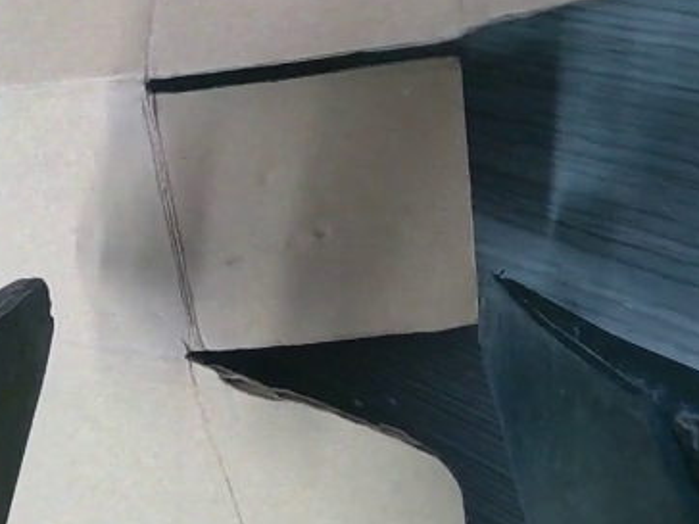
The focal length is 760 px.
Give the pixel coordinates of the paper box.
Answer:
(317, 210)

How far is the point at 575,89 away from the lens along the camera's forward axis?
0.158 meters

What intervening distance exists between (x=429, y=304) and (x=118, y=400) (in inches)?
3.54

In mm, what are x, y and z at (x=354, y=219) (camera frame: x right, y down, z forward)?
(1, -9, 153)

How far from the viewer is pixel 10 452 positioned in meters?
0.125

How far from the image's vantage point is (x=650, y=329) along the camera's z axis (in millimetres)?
163

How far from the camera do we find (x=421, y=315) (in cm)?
15.5

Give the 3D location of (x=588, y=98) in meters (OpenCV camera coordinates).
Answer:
(0.048, -0.033, 0.157)

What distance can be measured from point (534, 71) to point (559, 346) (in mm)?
73

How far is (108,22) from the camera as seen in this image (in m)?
0.160

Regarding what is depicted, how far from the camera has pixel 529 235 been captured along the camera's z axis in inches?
6.78

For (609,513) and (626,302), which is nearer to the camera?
(609,513)

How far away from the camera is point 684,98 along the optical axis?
0.147 meters

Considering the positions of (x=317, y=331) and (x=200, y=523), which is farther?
(x=200, y=523)

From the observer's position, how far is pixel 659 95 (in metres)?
0.150

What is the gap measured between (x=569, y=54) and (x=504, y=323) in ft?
0.194

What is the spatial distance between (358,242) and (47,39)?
8.7 cm

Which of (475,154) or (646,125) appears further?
(475,154)
